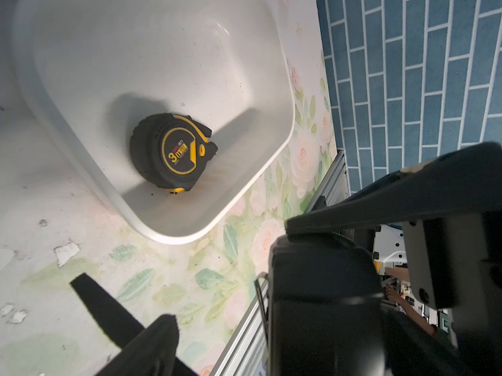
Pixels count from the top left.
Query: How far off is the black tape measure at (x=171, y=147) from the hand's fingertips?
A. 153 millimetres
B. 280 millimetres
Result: A
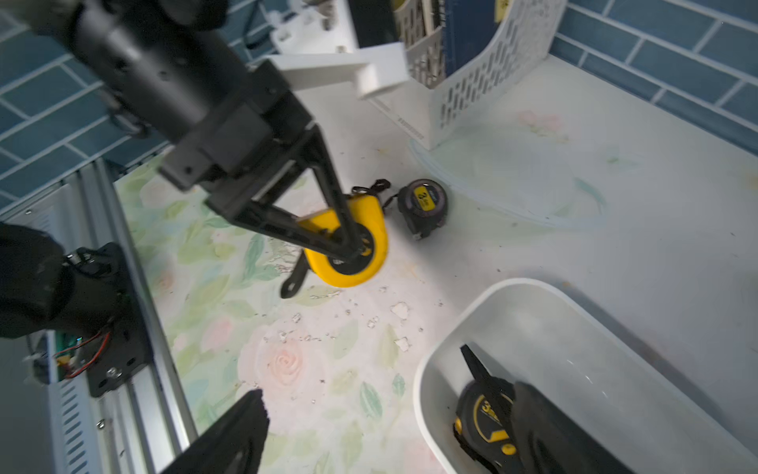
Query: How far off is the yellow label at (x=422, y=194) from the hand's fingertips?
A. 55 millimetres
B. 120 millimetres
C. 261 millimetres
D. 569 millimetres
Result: C
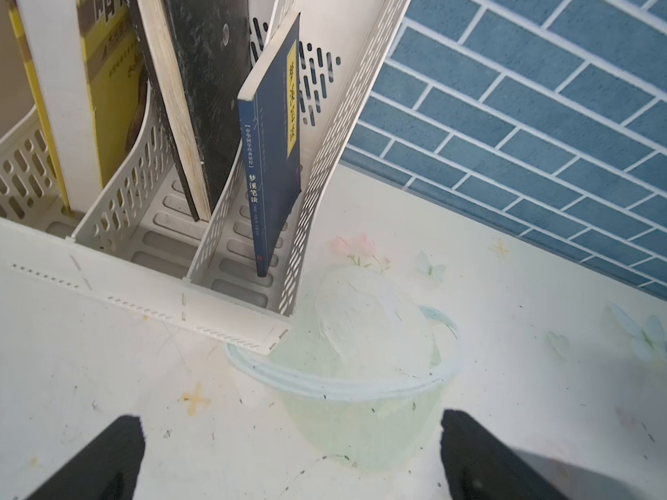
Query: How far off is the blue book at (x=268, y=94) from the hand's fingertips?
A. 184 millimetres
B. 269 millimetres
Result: A
